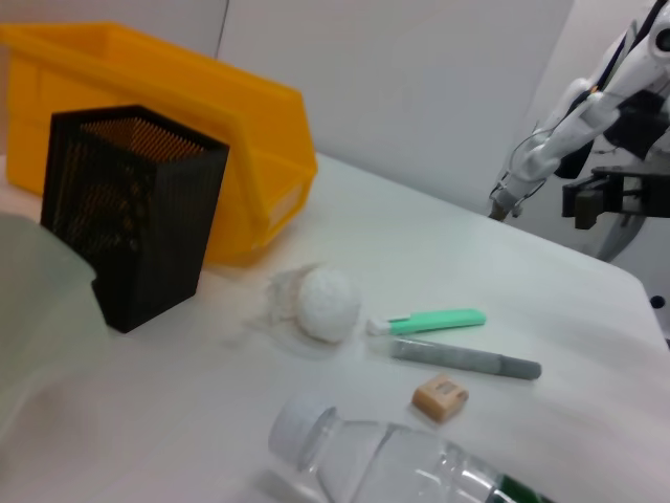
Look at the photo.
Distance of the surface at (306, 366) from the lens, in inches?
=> 16.0 inches
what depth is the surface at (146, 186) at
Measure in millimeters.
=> 338 millimeters
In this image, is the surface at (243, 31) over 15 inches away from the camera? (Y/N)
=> Y
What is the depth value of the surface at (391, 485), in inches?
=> 10.2 inches
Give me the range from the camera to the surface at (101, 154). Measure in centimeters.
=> 34.2 centimeters
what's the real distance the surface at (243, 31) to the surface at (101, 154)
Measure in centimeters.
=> 55.1 centimeters
